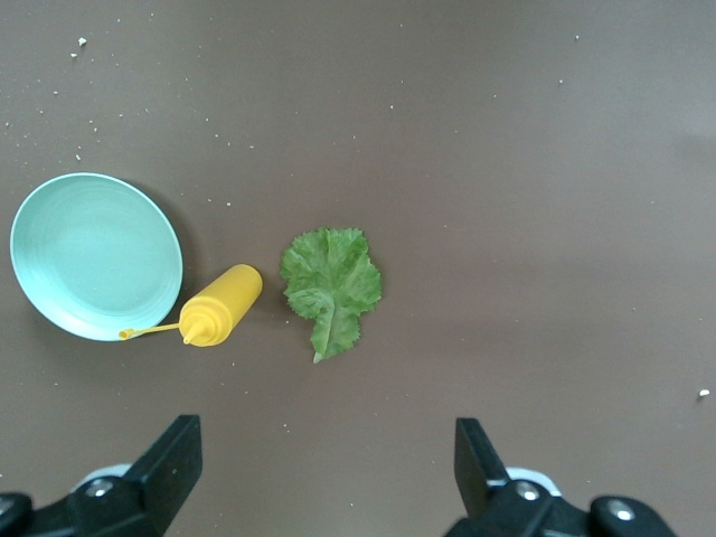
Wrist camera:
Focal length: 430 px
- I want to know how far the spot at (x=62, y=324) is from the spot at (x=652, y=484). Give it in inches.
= 31.4
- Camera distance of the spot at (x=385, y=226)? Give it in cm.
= 50.9
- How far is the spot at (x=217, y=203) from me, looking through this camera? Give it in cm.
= 50.5
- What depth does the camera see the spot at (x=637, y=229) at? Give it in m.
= 0.507
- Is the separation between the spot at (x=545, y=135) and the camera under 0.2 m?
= No.
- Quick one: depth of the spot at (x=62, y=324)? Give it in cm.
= 51.4
